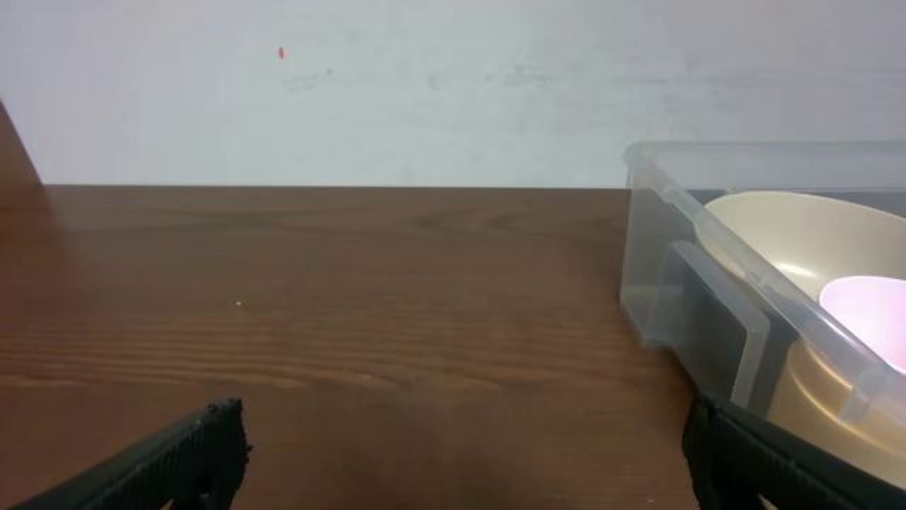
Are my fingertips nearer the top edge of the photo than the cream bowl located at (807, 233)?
No

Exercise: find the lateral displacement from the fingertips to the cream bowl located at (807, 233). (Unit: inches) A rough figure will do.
Right 11 in

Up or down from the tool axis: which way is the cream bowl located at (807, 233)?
Down

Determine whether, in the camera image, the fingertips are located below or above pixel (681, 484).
Above

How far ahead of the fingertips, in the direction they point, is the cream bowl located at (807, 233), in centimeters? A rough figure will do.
Approximately 26 cm

